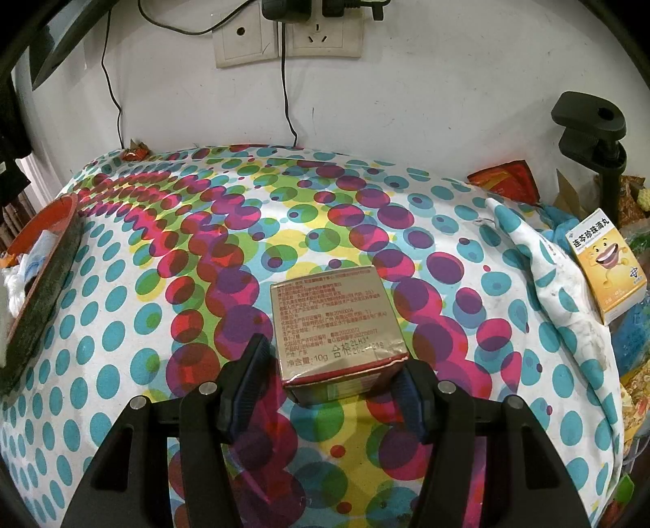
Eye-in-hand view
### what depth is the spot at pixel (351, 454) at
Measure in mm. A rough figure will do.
90

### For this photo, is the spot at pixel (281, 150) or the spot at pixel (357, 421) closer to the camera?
spot at pixel (357, 421)

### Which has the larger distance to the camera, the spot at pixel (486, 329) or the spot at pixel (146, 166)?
spot at pixel (146, 166)

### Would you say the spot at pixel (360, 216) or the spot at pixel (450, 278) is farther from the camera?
spot at pixel (360, 216)

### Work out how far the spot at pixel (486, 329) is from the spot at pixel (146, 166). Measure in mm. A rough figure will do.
453

